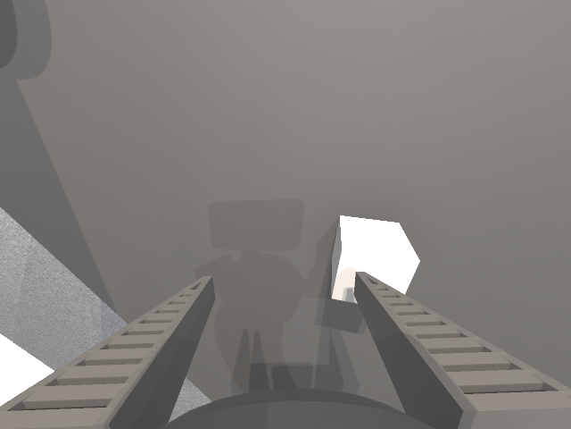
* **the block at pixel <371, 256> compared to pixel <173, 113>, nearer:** the block at pixel <371, 256>
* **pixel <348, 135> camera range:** 125 mm
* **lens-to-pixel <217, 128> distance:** 139 mm
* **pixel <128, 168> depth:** 168 mm
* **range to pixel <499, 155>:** 114 mm
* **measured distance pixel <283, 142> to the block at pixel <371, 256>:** 88 mm
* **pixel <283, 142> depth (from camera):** 134 mm
